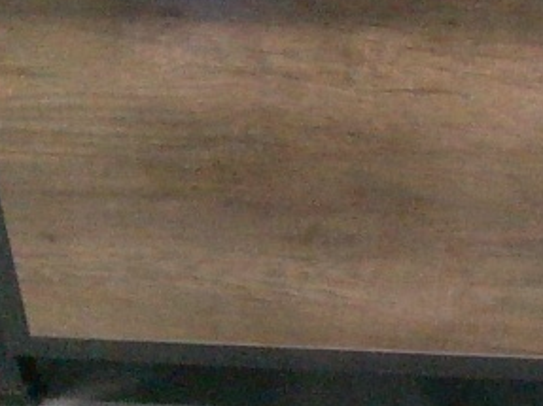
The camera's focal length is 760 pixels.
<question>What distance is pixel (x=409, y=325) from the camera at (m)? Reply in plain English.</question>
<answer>0.750 m from the camera.</answer>
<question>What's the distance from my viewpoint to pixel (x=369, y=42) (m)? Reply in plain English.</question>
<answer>I'd say 0.635 m.</answer>
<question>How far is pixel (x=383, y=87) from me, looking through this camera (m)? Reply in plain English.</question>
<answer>Close to 0.649 m.</answer>
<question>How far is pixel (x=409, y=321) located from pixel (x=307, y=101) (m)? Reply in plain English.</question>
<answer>Straight line: 0.249 m.</answer>
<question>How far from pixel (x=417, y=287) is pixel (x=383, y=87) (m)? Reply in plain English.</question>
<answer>I get 0.203 m.</answer>
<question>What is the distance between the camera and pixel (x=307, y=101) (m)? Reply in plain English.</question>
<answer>0.664 m.</answer>
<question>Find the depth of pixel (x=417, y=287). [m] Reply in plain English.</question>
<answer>Approximately 0.729 m.</answer>
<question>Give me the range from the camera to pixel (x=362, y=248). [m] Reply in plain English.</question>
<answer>Its depth is about 0.719 m.</answer>
